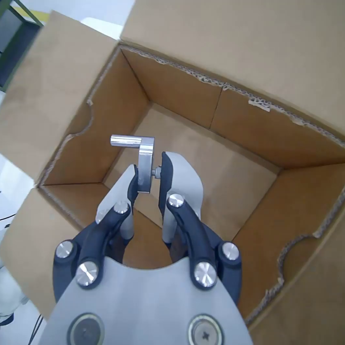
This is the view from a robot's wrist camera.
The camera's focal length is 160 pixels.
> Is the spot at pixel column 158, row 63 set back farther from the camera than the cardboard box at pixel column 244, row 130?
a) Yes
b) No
b
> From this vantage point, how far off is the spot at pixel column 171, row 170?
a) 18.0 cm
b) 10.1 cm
b
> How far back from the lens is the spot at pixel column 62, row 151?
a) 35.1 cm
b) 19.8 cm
b
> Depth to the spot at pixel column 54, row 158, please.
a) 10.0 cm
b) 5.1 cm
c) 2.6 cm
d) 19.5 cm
d
